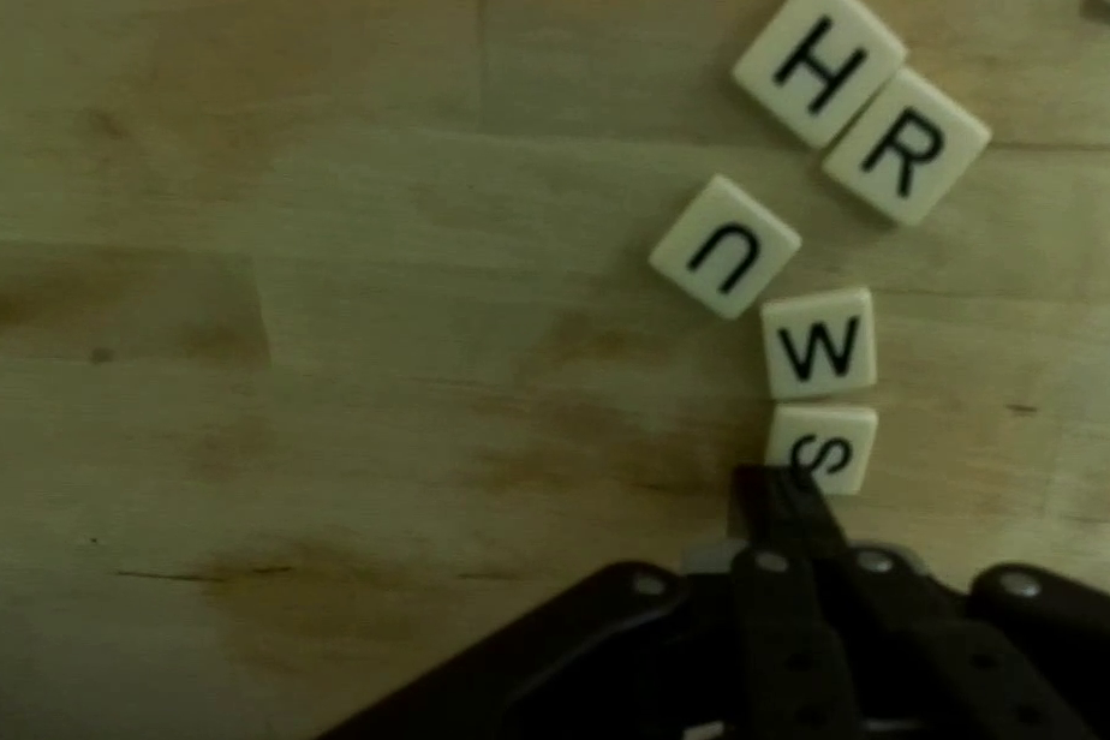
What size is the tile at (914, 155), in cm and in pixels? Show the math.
True size ~ 1.8 cm
Edges: (862, 114), (952, 185)
Apparent size = sqrt((952 - 862)**2 + (185 - 114)**2) = 115 px
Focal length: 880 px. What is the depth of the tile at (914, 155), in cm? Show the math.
Depth = focal length * true size / apparent size = 880 * 1.8 / 115 = 13.8 cm
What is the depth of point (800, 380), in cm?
15.9
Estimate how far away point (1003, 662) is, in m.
0.096
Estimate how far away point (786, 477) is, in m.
0.160
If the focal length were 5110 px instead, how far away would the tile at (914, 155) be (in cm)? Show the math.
Depth = focal length * true size / apparent size = 5110 * 1.8 / 115 = 80.0 cm
